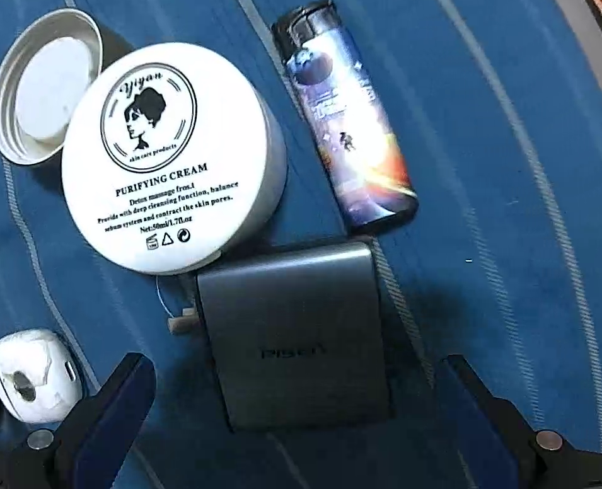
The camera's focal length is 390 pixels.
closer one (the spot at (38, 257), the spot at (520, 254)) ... The spot at (520, 254).
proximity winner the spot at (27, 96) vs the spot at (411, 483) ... The spot at (27, 96).
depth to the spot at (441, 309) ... 13.1 centimeters.
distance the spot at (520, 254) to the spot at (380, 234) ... 5.3 centimeters.
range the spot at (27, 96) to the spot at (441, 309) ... 18.0 centimeters.
